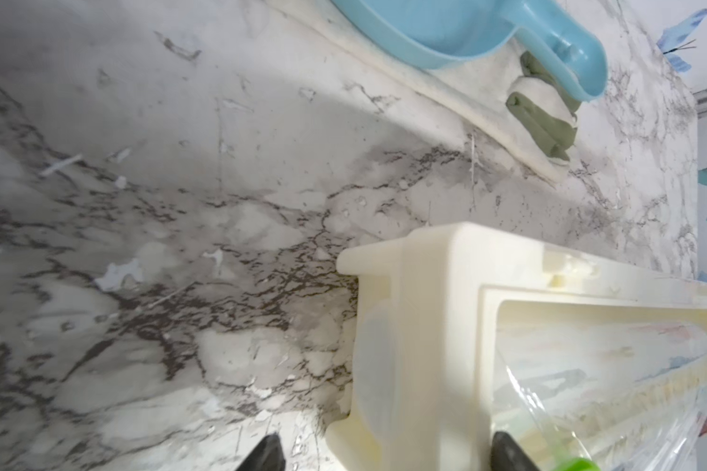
How close are the fingertips to the blue scoop, distance-wise?
A) 13.2cm B) 19.9cm

B

